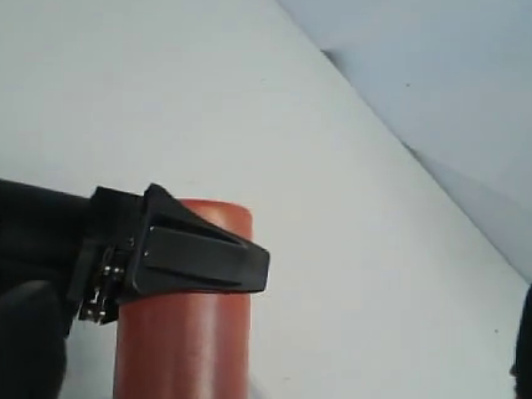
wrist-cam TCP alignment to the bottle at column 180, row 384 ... Left by 4.8 cm / down by 11.9 cm.
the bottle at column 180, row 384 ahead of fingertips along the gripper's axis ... 14.3 cm.
